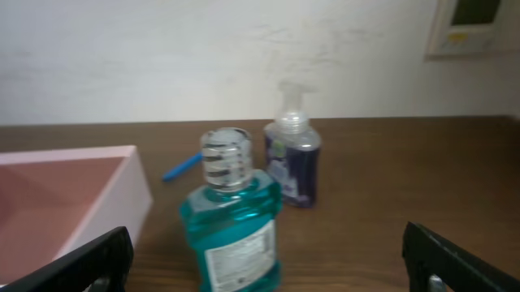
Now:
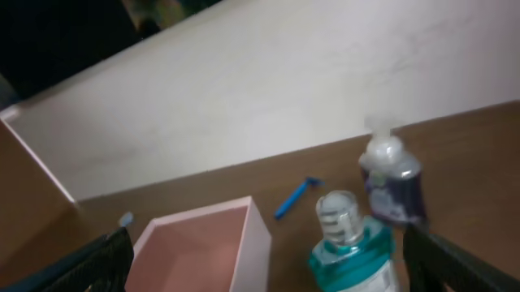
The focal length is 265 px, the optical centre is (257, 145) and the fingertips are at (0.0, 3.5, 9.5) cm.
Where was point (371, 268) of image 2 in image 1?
[251, 227]
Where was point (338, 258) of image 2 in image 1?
[216, 206]
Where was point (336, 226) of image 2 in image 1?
[220, 163]
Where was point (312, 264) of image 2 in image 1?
[183, 213]
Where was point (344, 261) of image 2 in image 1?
[221, 211]
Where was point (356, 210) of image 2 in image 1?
[248, 148]
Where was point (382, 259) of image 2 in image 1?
[264, 219]
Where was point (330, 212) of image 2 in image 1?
[216, 145]
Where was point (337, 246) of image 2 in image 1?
[218, 192]
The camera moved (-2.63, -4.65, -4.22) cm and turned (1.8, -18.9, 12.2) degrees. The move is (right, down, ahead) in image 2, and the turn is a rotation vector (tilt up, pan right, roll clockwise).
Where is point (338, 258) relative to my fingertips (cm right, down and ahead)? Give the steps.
In image 1: (216, 206)
Lens distortion: small
Without the rotation = (216, 206) rotated by (-1.8, 18.9, -12.2) degrees = (319, 214)
Shift in y = 214 - 258 = -44 px
Pixels from centre = 214 - 145 = 69 px
Depth = (focal length * move down - pixels from centre * move ahead) / shift = (265 * (-4.65) - 69 * (-4.22)) / (-44) = (-1232.25 - (-291.18)) / (-44) = -941.07 / (-44) = 21.4 cm
Right of the camera = (x - centre x) * depth / focal length = (338 - 257) * 21.4 / 265 = 6.5 cm
Down from the camera = (y - centre y) * depth / focal length = (258 - 145) * 21.4 / 265 = 9.1 cm
Offset = (right, down, depth) - fingertips = (6.5, 9.1, 21.4) - (0.0, 3.5, 9.5) = (6.5, 5.6, 11.9) cm
Is that point where the fingertips would close? no
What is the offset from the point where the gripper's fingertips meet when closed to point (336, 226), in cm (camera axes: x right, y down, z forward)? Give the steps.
In image 1: (220, 163)
Lens distortion: small
Without the rotation = (220, 163) rotated by (-1.8, 18.9, -12.2) degrees = (313, 170)
Shift in y = 170 - 226 = -56 px
Pixels from centre = 170 - 145 = 25 px
Depth = (focal length * move down - pixels from centre * move ahead) / shift = (265 * (-4.65) - 25 * (-4.22)) / (-56) = (-1232.25 - (-105.5)) / (-56) = -1126.75 / (-56) = 20.1 cm
Right of the camera = (x - centre x) * depth / focal length = (336 - 257) * 20.1 / 265 = 6.0 cm
Down from the camera = (y - centre y) * depth / focal length = (226 - 145) * 20.1 / 265 = 6.1 cm
Offset = (right, down, depth) - fingertips = (6.0, 6.1, 20.1) - (0.0, 3.5, 9.5) = (6.0, 2.6, 10.6) cm
Is that point where the fingertips would close? no
